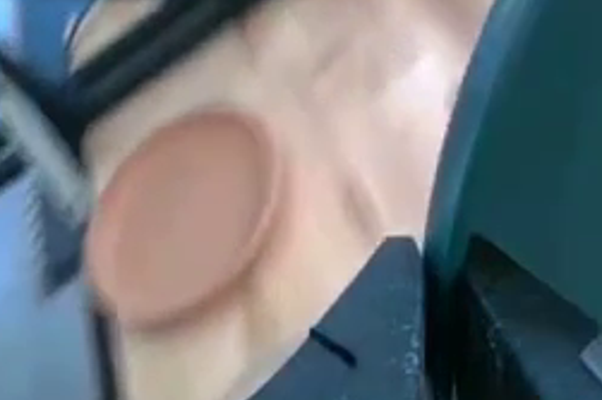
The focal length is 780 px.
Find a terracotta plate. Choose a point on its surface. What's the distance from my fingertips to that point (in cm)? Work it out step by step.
Where the fingertips would meet: at (439, 271), depth ≈ 10.9 cm
Terracotta plate: at (181, 223), depth ≈ 64.0 cm
Ahead = object depth - fingertip depth = 64.0 - 10.9 = 53.1 cm
Right of the fingertips ≈ -16.0 cm
Down from the fingertips ≈ 5.1 cm
Straight-line distance = √(ahead² + right² + down²) = √(53.1² + (-16.0)² + 5.1²) = 55.7 cm
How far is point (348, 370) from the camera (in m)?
0.07
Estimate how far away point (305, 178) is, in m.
0.60
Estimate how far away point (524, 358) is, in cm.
7.1
